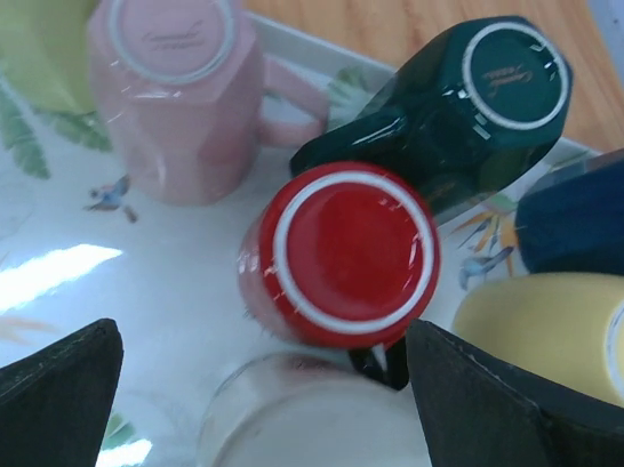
If the robot grabbed the pink mug at (182,73) when it meant to grab the yellow-green mug at (606,333), did it err to the right or left? Answer in JSON. Answer: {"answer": "left"}
If the image were flipped only top to bottom, which side of the yellow-green mug at (606,333) would the red mug at (341,246) be on, left or right? Answer in JSON. Answer: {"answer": "left"}
If the image were rotated 180 degrees, which side would the pink mug at (182,73) be on, left or right? Answer in JSON. Answer: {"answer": "right"}
If the photo is trimmed a little at a time from the top, which of the red mug at (341,246) or the pink mug at (182,73) gets cut off first? Answer in JSON. Answer: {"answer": "the pink mug"}
If you had to point to where the leaf-printed tray at (14,248) is, would you point left or right of centre? Answer in JSON. Answer: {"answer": "left"}
